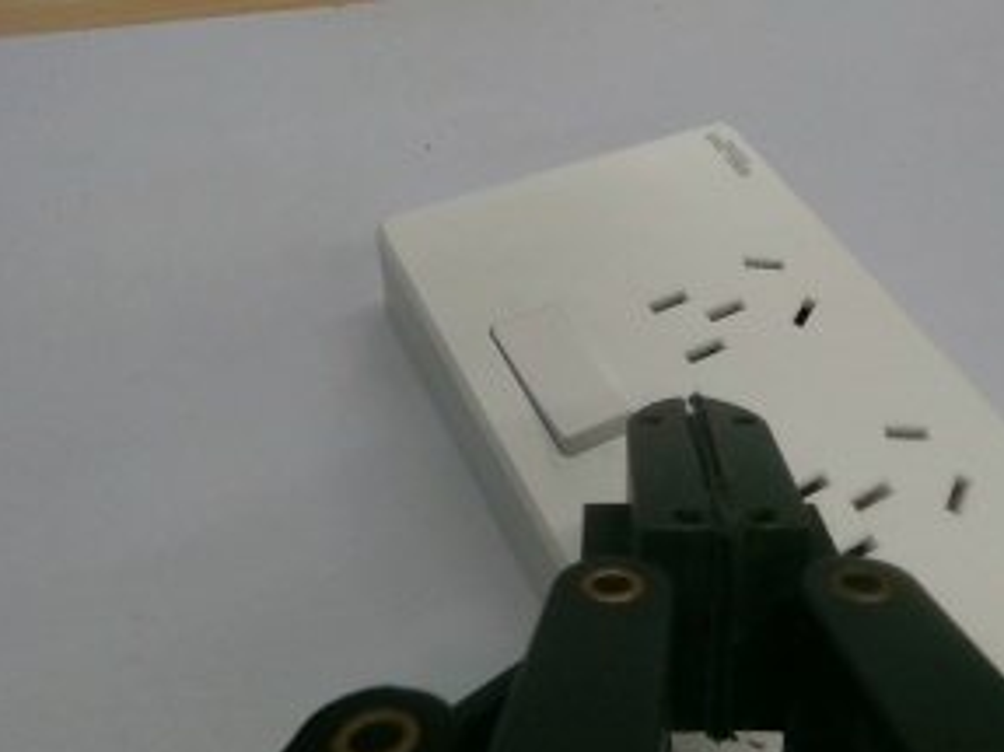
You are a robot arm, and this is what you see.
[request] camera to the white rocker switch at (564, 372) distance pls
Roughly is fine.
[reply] Maybe 13 centimeters.
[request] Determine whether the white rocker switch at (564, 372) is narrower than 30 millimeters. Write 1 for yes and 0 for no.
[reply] 1
